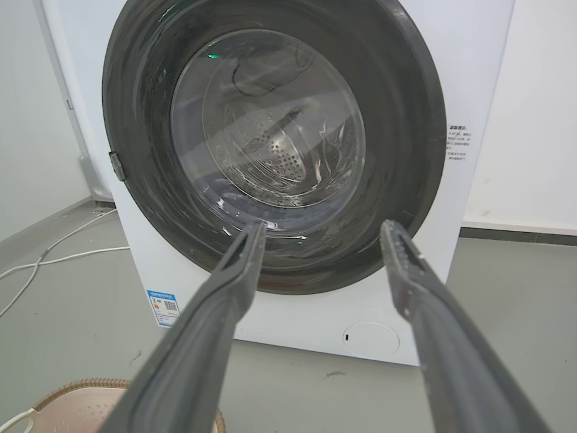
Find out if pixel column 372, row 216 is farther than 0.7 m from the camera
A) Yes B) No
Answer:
B
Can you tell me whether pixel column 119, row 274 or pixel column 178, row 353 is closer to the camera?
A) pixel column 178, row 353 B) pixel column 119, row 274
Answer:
A
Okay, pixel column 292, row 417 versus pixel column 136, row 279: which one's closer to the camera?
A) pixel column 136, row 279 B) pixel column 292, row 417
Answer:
B
